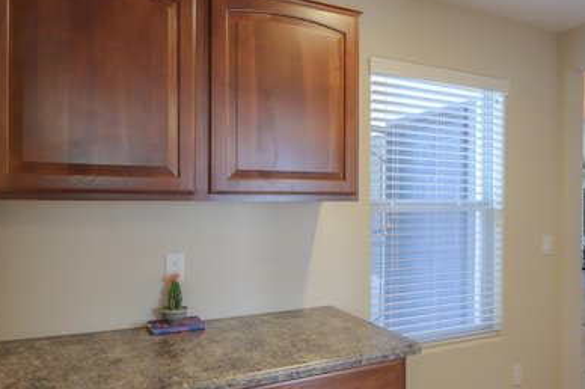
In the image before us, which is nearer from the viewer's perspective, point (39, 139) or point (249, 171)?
point (39, 139)

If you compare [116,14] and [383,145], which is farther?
[383,145]

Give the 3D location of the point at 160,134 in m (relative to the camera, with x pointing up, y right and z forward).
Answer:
(0.19, -0.42, 1.46)

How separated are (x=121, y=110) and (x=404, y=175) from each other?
146cm

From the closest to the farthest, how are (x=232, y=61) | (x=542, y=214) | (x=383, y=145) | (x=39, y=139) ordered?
(x=39, y=139)
(x=232, y=61)
(x=383, y=145)
(x=542, y=214)

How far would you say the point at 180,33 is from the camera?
1.51 metres

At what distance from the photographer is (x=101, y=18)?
141 centimetres

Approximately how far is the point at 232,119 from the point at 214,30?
30 centimetres

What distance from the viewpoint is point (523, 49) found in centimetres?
273

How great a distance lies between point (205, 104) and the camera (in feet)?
5.01

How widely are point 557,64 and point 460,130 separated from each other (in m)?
0.94

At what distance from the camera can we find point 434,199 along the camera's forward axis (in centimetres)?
243

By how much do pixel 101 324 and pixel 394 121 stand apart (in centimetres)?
164

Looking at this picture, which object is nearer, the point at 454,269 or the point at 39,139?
the point at 39,139

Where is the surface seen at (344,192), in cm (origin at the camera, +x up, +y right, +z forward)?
(0, 21, 174)

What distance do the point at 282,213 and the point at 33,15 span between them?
1.12 metres

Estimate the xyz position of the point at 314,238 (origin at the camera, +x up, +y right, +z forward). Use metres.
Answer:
(-0.21, 0.10, 2.05)

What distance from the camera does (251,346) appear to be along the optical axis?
58.5 inches

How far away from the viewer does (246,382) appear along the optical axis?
123 centimetres

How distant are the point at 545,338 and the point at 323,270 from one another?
1688mm

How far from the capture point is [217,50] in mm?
1546

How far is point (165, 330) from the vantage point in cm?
161

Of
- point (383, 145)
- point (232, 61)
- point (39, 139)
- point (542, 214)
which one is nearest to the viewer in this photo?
point (39, 139)
